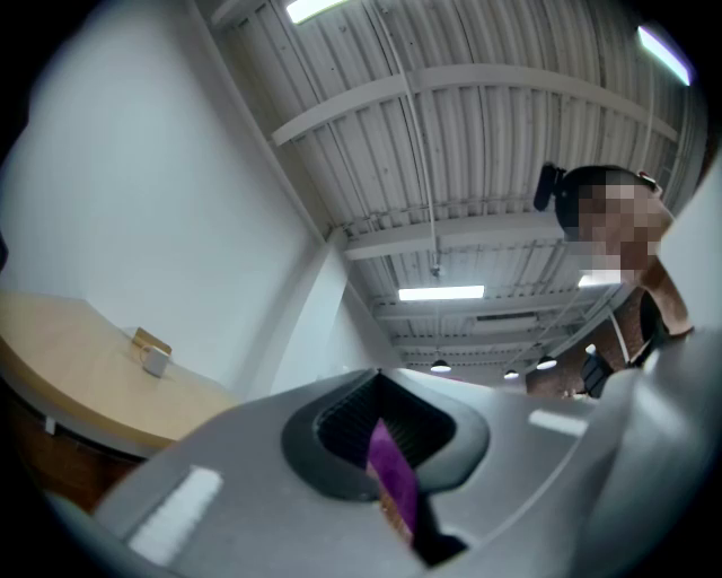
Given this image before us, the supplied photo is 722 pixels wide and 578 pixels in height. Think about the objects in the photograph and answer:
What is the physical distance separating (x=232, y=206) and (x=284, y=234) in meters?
0.576

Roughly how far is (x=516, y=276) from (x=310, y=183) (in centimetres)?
329.7

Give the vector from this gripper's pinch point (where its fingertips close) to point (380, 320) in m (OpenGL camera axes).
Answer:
(0.221, -0.723, -3.727)

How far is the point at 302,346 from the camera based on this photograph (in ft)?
4.560

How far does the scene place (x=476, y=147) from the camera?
47.21 inches

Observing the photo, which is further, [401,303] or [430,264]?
[401,303]

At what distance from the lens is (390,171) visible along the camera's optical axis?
1.580 metres

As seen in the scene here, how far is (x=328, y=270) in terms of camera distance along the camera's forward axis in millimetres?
1855

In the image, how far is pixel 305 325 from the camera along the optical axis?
4.744 feet

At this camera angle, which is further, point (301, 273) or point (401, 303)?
point (401, 303)

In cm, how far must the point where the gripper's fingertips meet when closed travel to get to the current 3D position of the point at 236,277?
143.2

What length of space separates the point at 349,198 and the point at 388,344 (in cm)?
364.1

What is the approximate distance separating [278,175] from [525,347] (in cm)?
599.2

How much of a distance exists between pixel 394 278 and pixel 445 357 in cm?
320.5

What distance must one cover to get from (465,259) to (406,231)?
1.025m

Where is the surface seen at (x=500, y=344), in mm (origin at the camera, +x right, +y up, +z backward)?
(3210, -1459, -3501)

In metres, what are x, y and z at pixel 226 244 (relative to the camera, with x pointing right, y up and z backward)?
(-1.073, 0.311, -1.020)

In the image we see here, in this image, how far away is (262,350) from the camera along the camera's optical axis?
1240 millimetres

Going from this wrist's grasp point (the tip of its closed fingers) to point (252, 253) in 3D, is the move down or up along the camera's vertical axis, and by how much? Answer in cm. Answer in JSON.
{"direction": "up", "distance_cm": 32.7}

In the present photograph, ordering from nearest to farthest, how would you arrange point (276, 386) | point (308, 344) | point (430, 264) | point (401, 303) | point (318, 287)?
point (276, 386) → point (308, 344) → point (318, 287) → point (430, 264) → point (401, 303)

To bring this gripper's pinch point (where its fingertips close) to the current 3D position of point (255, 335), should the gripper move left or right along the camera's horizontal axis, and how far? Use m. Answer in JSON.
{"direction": "left", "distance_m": 0.950}

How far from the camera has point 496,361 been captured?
12.740ft

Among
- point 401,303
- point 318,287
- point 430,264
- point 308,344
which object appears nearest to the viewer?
point 308,344

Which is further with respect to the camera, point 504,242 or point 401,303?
point 401,303

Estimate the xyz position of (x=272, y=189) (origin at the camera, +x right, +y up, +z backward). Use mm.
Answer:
(-964, 954, -1397)

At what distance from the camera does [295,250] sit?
5.564 ft

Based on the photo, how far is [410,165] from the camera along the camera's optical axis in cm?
150.0
